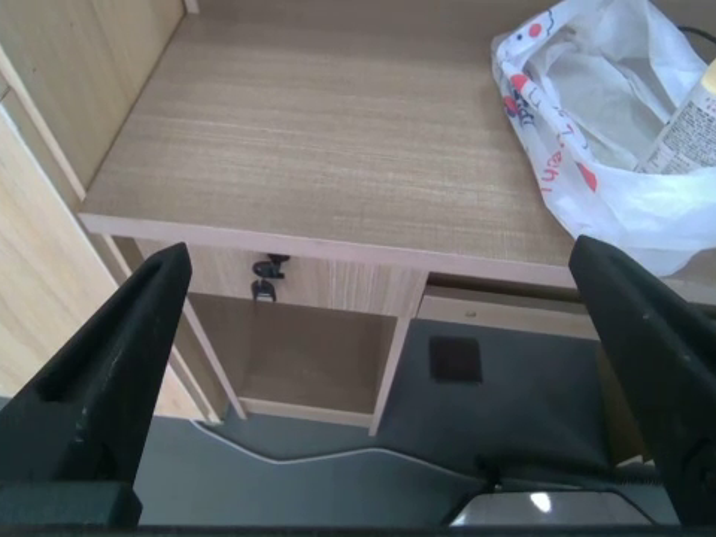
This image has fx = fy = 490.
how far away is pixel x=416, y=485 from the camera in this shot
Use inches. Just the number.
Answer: 38.3
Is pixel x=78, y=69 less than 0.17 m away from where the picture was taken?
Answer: No.
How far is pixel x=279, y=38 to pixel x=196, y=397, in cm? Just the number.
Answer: 59.2
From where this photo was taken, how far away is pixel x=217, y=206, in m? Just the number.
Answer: 0.420
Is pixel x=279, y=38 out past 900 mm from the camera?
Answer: No.
